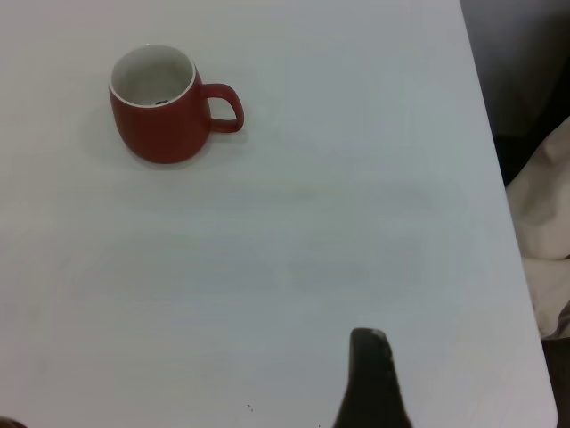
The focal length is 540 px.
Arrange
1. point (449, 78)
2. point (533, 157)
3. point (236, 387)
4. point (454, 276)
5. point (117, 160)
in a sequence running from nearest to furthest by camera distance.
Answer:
point (236, 387) < point (454, 276) < point (117, 160) < point (449, 78) < point (533, 157)

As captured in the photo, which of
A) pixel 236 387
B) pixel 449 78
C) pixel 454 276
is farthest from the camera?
pixel 449 78

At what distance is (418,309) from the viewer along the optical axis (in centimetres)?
49.3

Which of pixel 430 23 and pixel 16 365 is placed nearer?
pixel 16 365

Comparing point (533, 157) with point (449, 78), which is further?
point (533, 157)

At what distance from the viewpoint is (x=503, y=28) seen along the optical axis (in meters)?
1.024

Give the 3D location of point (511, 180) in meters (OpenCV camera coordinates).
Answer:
(0.412, -0.068, 0.971)

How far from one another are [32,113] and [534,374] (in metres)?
0.555

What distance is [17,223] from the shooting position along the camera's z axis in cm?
52.3

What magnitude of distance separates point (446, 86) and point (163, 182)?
1.099 ft

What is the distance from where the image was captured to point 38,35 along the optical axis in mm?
641

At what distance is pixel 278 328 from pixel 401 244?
145 millimetres

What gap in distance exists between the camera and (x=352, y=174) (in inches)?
22.06

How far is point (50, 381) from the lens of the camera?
0.454 m

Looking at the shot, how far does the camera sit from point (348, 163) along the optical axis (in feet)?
1.858

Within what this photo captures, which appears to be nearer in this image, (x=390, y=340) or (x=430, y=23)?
(x=390, y=340)

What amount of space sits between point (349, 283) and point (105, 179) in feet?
0.867

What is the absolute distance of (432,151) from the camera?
57.7cm

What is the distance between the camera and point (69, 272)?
0.501 m

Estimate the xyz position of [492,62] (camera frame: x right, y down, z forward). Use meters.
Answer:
(0.427, -0.312, 1.097)

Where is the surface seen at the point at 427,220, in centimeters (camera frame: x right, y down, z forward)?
(14.6, 0.2, 53.7)

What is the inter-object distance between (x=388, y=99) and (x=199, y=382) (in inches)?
14.34

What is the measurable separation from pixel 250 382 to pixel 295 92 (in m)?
0.322
